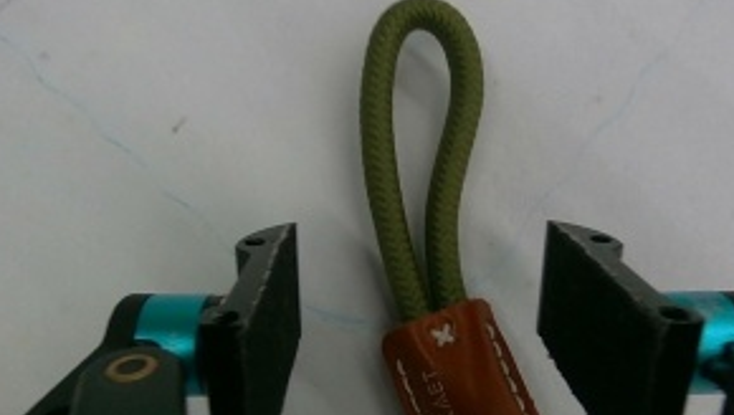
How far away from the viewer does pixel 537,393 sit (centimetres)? 11.2 centimetres
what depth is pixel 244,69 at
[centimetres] 12.9 centimetres
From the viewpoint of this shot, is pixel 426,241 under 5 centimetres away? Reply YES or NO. NO
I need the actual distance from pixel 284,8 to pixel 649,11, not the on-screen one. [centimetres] 8.4 centimetres
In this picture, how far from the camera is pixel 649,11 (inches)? 5.1 inches
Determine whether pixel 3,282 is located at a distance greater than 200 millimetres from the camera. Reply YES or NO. NO
